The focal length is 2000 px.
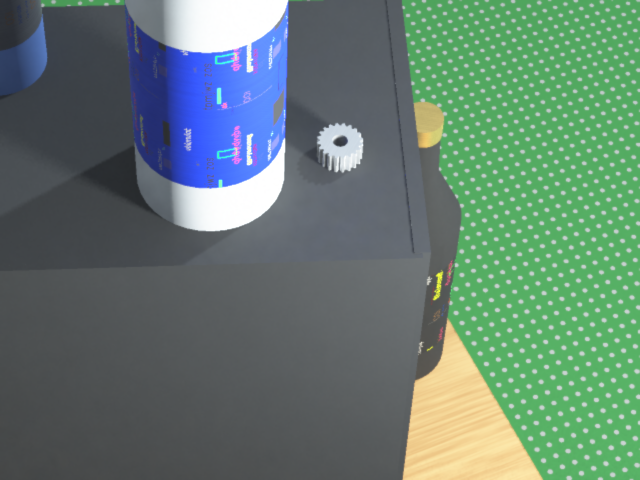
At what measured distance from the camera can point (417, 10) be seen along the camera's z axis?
3220mm

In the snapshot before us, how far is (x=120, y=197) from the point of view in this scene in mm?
1186

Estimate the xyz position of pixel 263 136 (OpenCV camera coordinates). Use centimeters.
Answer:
(-3.2, -5.8, 112.5)

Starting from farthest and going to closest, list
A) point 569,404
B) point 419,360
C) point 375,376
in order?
point 569,404 → point 419,360 → point 375,376

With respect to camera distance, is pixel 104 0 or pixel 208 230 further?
pixel 104 0

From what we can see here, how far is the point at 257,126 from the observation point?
1.113 metres

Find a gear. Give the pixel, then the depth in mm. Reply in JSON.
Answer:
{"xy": [339, 147], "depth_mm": 1196}

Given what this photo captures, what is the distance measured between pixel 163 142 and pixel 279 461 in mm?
307

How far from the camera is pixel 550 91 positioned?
312.5cm

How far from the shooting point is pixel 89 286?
1.168m

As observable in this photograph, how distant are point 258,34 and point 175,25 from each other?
0.046m

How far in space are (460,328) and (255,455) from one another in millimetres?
1537

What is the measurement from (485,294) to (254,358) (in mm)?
1672

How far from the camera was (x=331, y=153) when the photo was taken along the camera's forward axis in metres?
1.193

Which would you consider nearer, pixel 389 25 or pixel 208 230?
pixel 208 230

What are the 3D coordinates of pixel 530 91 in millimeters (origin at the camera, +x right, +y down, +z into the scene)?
(328, -232, 3124)

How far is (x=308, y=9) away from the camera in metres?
1.281

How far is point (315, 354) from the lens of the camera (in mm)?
1240
